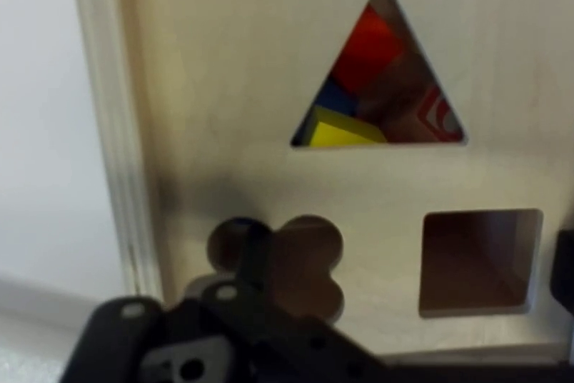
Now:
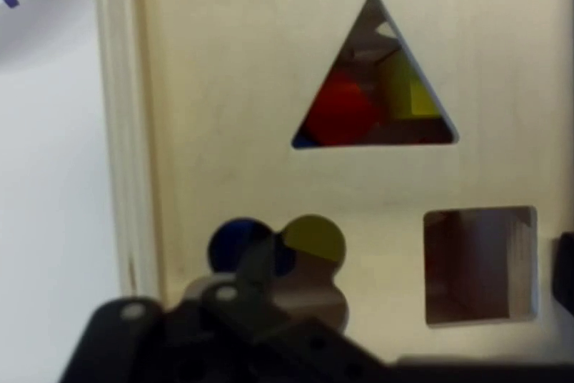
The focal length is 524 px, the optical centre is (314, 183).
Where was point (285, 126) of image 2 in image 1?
moved
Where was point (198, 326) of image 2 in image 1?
on the gripper
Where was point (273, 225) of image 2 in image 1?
moved
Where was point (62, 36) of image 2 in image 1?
out of view
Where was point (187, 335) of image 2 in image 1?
on the gripper
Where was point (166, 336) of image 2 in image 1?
on the gripper
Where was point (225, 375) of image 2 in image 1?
on the gripper
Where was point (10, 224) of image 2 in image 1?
out of view
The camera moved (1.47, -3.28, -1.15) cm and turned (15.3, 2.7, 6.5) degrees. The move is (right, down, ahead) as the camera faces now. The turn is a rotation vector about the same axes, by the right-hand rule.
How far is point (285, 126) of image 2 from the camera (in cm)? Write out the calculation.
Same point in image 1: it moved, so can't triangulate
Depth ≈ 13.8 cm
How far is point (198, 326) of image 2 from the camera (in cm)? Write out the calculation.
Same point in image 1: it moves with the camera, so can't triangulate
Depth ≈ 11.2 cm
